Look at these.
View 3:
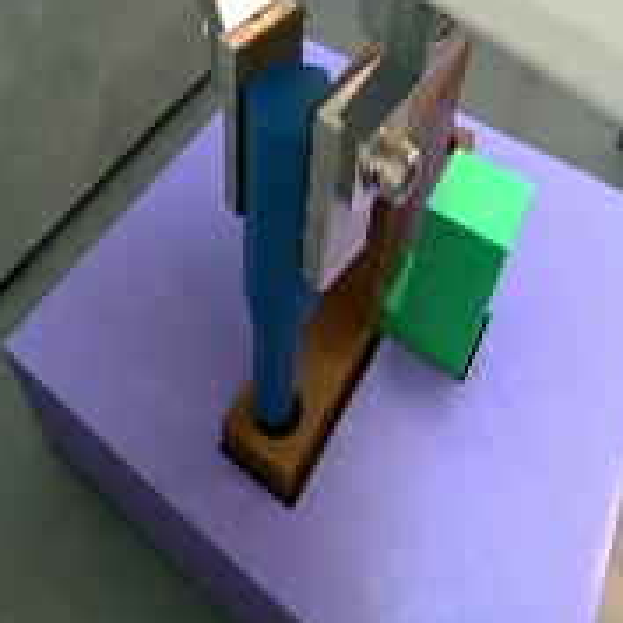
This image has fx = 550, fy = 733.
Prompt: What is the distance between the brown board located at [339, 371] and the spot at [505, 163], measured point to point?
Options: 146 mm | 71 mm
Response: 146 mm

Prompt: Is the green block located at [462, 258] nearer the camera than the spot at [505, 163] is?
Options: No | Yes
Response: Yes

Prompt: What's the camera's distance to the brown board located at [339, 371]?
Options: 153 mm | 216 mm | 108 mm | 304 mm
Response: 216 mm

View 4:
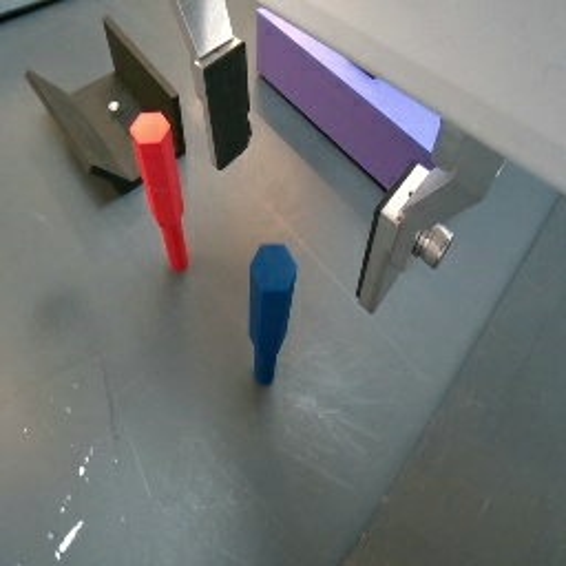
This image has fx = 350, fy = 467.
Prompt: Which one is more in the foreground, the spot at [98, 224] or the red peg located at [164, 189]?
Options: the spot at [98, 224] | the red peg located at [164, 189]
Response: the red peg located at [164, 189]

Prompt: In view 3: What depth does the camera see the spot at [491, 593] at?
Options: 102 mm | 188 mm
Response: 188 mm

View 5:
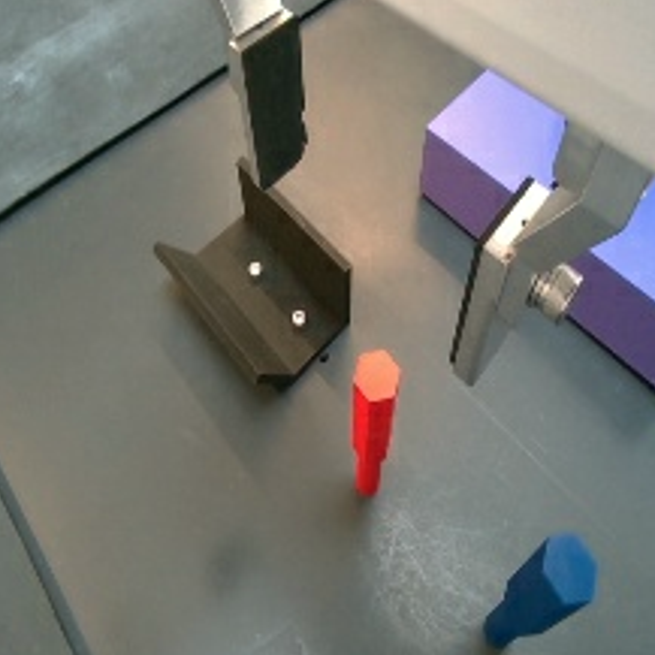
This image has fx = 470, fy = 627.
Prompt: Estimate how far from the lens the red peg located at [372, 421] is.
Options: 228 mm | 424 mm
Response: 228 mm

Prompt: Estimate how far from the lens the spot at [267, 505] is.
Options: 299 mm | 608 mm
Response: 299 mm

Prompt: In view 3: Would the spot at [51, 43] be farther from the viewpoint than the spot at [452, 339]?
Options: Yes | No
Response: Yes

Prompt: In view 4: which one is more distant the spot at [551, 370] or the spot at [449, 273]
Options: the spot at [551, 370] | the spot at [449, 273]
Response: the spot at [449, 273]

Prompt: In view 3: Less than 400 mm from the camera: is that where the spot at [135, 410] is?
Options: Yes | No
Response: Yes

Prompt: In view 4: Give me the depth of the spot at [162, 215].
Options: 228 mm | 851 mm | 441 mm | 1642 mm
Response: 228 mm

